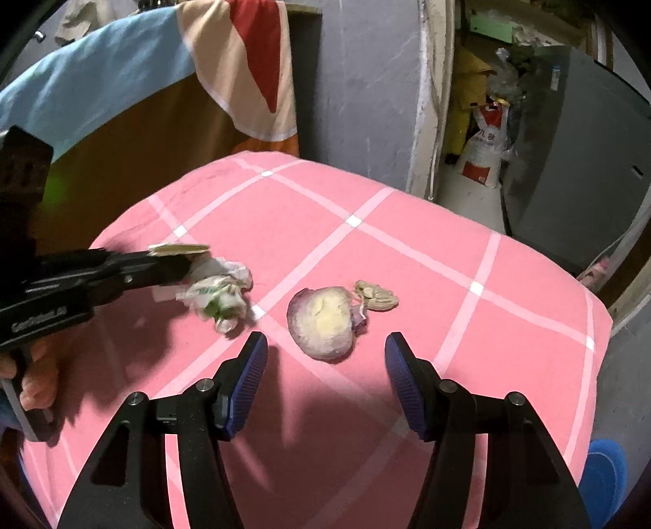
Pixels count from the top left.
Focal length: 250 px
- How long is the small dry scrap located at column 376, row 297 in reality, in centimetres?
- 2.7 cm
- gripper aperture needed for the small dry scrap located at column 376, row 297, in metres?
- 0.016 m
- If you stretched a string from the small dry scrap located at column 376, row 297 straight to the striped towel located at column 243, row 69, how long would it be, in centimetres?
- 36.4 cm
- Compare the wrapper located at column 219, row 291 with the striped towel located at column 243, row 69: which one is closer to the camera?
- The wrapper
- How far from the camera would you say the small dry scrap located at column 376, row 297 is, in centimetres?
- 14.4 cm
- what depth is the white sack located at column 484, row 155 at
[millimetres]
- 1016 mm
